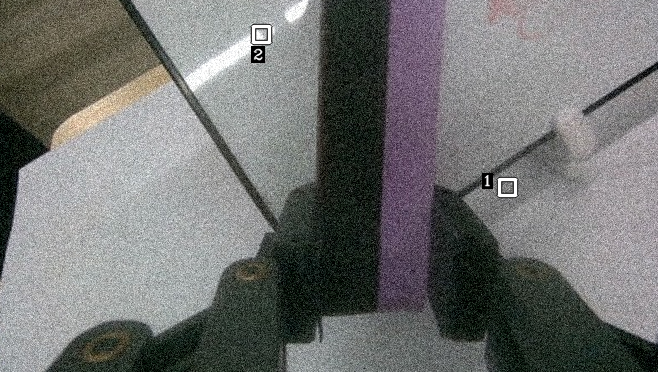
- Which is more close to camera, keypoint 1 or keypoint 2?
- Keypoint 2.
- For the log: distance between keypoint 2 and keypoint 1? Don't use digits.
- Thirteen centimetres.
